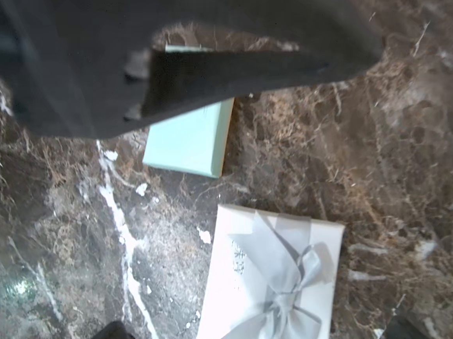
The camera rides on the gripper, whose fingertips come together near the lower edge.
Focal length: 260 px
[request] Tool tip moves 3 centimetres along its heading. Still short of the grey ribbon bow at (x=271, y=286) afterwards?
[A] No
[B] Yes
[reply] B
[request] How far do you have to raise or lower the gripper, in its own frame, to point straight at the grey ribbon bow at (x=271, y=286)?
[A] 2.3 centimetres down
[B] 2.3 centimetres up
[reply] A
